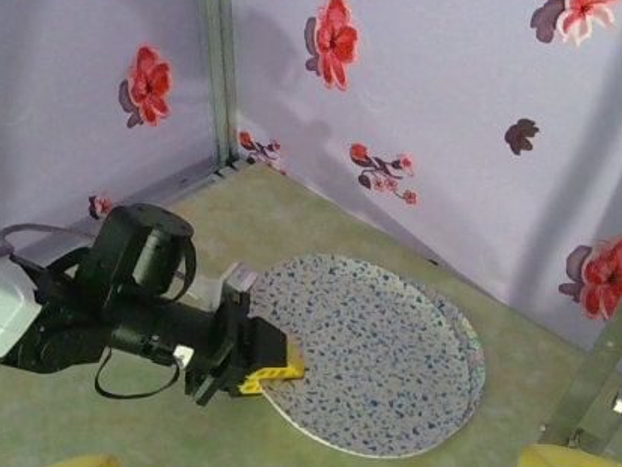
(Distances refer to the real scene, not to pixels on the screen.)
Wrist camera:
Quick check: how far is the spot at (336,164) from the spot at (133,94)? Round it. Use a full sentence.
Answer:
The real-world distance between the spot at (336,164) and the spot at (133,94) is approximately 30 cm.
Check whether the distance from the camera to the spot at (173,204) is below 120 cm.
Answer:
Yes
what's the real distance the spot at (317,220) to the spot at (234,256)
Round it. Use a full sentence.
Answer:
The direct distance between the spot at (317,220) and the spot at (234,256) works out to 13 cm.
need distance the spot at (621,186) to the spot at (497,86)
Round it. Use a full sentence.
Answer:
As the crow flies, the spot at (621,186) to the spot at (497,86) is 16 cm.
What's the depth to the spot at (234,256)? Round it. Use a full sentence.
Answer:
Along the camera's viewing axis, the spot at (234,256) is 78 cm out.
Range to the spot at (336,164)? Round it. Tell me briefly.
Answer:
The depth of the spot at (336,164) is 83 cm.
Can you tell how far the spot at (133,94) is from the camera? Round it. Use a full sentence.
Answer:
The spot at (133,94) lies at roughly 82 cm from the camera.
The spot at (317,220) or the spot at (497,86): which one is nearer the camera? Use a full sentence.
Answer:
Between the spot at (317,220) and the spot at (497,86), the one that comes first in depth is the spot at (497,86).
